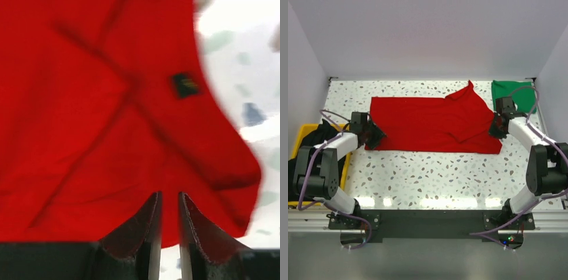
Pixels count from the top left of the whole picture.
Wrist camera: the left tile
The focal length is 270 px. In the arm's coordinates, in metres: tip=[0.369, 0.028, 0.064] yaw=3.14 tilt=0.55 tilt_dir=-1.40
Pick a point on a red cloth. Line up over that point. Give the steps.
Red cloth: at (51, 101)
Going straight down, the gripper lands at: (177, 169)
Error right in the image ≈ -0.088 m
Error up in the image ≈ 0.049 m
Image right, in the arm's axes = (cos(yaw), sin(yaw)) = (cos(3.14), sin(3.14)) = (-1.000, 0.002)
Image up, in the arm's axes = (-sin(yaw), cos(yaw)) = (-0.002, -1.000)
Move = error right × image right + error up × image up = -0.088 × (-1.000, 0.002) + 0.049 × (-0.002, -1.000) = (0.088, -0.049) m
Goal = tip + move = (0.369, 0.028) + (0.088, -0.049) = (0.457, -0.021) m
Distance to move = √(0.088² + (-0.049)²) = 0.101 m
Already lined up (within 0.02 m)? 0.101 ≥ 0.02, so no
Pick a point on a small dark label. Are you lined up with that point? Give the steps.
Small dark label: at (186, 84)
Going straight down, the gripper lands at: (177, 169)
Error right in the image ≈ 0.006 m
Error up in the image ≈ 0.060 m
Image right, in the arm's axes = (cos(yaw), sin(yaw)) = (cos(3.14), sin(3.14)) = (-1.000, 0.002)
Image up, in the arm's axes = (-sin(yaw), cos(yaw)) = (-0.002, -1.000)
Move = error right × image right + error up × image up = 0.006 × (-1.000, 0.002) + 0.060 × (-0.002, -1.000) = (-0.006, -0.060) m
Goal = tip + move = (0.369, 0.028) + (-0.006, -0.060) = (0.363, -0.032) m
Distance to move = √((-0.006)² + (-0.060)²) = 0.060 m
Lined up (within 0.02 m)? 0.060 ≥ 0.02, so no
